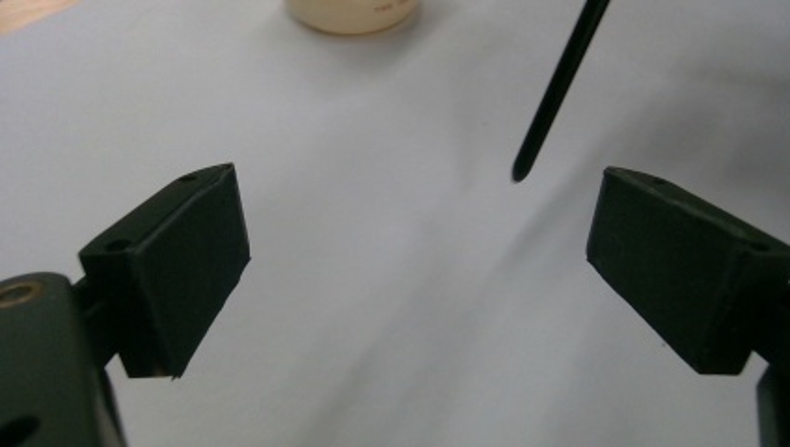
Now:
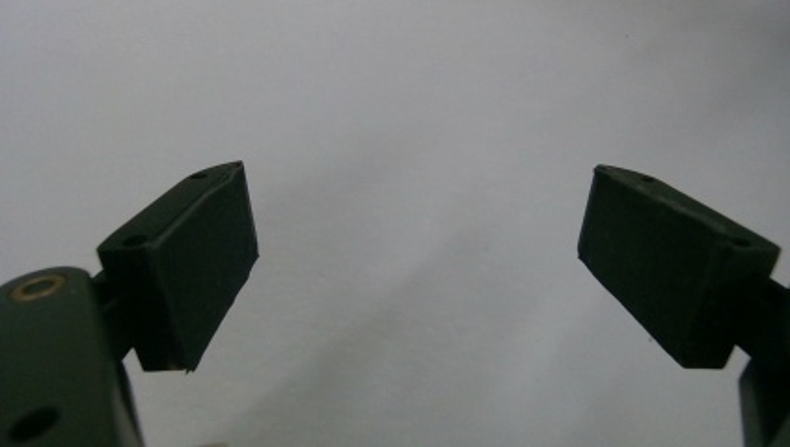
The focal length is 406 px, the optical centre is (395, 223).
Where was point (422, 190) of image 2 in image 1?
[262, 373]
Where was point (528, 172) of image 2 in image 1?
[381, 324]
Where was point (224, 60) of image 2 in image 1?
[36, 230]
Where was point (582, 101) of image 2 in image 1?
[439, 216]
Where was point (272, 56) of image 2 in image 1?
[95, 215]
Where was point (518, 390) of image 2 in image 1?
out of view
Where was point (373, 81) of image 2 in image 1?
hidden
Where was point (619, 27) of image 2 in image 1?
[477, 113]
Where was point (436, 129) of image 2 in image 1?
[280, 284]
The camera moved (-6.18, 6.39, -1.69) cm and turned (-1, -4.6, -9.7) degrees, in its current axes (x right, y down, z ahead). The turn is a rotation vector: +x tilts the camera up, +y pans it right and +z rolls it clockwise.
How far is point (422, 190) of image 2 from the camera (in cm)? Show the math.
Same point in image 1: (262, 373)
Lens distortion: small
Without the rotation = (262, 373) rotated by (1, 4.6, 9.7) degrees = (276, 340)
Shift in y = 340 - 190 = 150 px
Pixels from centre = 340 - 223 = 117 px
Depth = (focal length * move down - pixels from centre * move ahead) / shift = (406 * 6.39 - 117 * (-1.69)) / 150 = (2594.34 - (-197.73)) / 150 = 2792.07 / 150 = 18.6 cm
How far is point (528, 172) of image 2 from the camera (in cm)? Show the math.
Same point in image 1: (381, 324)
Lens distortion: small
Without the rotation = (381, 324) rotated by (1, 4.6, 9.7) degrees = (397, 315)
Shift in y = 315 - 172 = 143 px
Pixels from centre = 315 - 223 = 92 px
Depth = (focal length * move down - pixels from centre * move ahead) / shift = (406 * 6.39 - 92 * (-1.69)) / 143 = (2594.34 - (-155.48)) / 143 = 2749.82 / 143 = 19.2 cm
